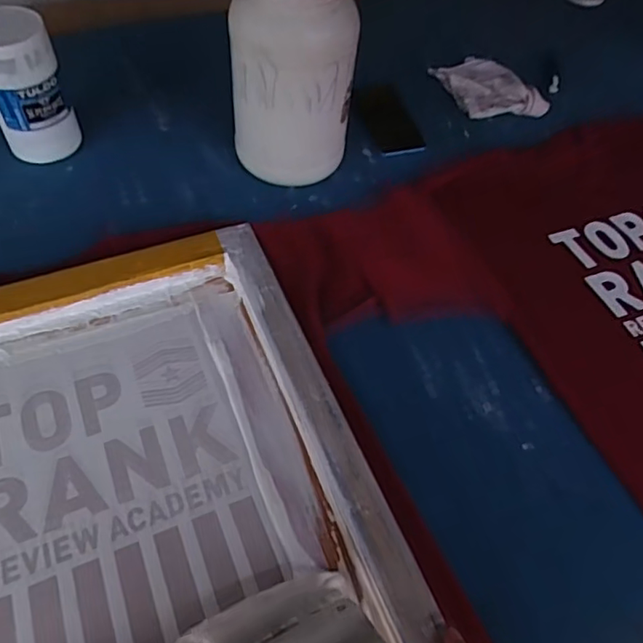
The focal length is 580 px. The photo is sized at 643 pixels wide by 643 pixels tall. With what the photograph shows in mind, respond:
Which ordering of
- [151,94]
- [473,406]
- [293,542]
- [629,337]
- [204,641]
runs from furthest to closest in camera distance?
[151,94] → [629,337] → [473,406] → [293,542] → [204,641]

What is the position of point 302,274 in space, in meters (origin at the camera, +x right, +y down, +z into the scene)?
(-0.023, -0.055, 0.675)

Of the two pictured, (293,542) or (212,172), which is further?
(212,172)

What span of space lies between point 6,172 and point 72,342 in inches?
12.33

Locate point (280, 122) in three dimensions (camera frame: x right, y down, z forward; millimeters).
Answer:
(-51, -247, 715)

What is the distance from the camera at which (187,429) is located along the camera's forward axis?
580mm

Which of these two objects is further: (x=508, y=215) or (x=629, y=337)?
(x=508, y=215)

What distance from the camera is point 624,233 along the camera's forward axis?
80.4 centimetres

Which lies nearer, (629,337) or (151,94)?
(629,337)

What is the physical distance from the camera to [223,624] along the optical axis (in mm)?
455

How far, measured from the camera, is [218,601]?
49.2 cm

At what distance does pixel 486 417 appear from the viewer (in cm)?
61.4

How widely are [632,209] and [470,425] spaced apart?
0.446 meters

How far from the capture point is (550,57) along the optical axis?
1061 millimetres

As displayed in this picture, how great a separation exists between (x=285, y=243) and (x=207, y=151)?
235 millimetres

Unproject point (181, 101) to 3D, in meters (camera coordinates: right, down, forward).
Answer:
(-0.217, -0.340, 0.892)

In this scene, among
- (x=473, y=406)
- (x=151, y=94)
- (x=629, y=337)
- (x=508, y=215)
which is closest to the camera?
(x=473, y=406)

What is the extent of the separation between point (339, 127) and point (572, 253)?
355 mm

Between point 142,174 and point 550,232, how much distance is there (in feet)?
1.860

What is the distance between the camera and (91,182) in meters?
0.782

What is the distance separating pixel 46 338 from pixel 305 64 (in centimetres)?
42.0

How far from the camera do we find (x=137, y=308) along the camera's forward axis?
665 mm

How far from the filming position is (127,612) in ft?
1.583
